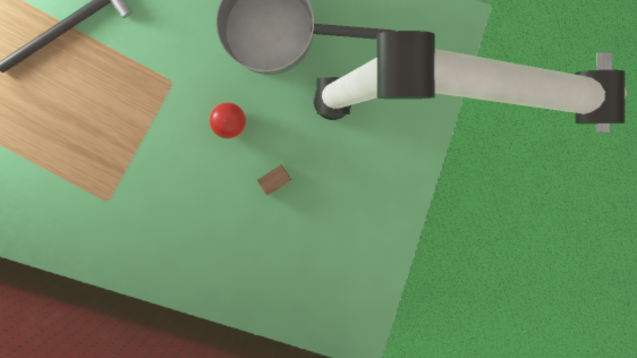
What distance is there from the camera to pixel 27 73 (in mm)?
1588

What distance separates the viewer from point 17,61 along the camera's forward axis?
1.57m

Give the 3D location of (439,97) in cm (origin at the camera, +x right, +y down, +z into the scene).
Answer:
(26.8, -18.0, 158.0)

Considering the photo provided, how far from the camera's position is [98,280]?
63.56 inches

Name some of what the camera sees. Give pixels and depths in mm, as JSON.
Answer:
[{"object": "hammer", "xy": [70, 20], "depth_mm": 1555}, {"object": "block", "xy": [273, 179], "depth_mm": 1569}]

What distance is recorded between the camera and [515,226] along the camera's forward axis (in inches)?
88.64

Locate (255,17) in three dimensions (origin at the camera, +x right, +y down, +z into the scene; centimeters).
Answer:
(-13.8, -35.4, 157.1)

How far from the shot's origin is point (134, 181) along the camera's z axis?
160.0 centimetres

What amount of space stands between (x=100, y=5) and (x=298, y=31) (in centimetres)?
42.8

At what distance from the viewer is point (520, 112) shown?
223.0cm

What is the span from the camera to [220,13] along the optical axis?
1.48 m

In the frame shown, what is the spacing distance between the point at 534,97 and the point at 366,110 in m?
0.74

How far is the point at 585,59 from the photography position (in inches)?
87.28
